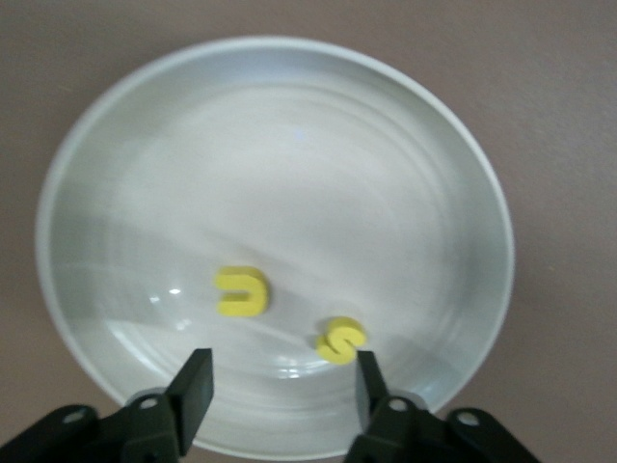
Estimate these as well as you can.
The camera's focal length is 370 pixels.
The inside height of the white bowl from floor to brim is 22 mm.
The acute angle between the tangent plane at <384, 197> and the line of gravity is 87°.
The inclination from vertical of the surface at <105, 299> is 60°.
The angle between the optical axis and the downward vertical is 20°.
